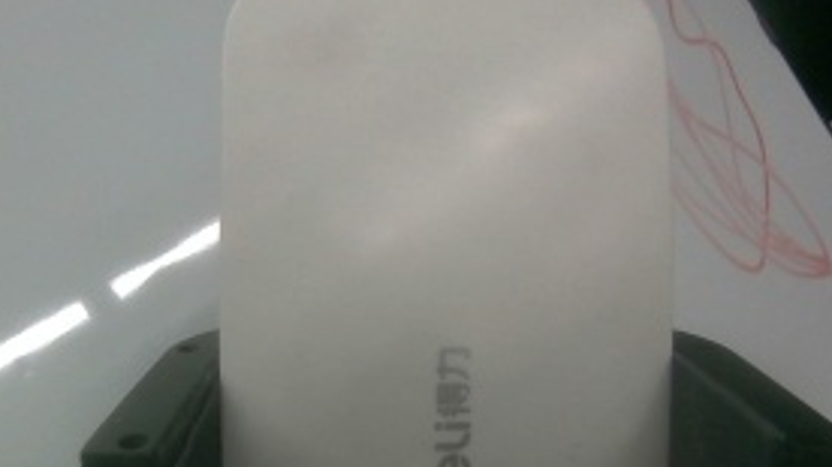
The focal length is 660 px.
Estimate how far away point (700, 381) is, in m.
0.080
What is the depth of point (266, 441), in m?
0.085
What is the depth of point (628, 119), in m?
0.087
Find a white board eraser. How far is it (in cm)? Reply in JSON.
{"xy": [444, 218], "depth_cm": 8.4}
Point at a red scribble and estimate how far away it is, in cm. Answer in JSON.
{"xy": [734, 194], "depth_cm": 24.5}
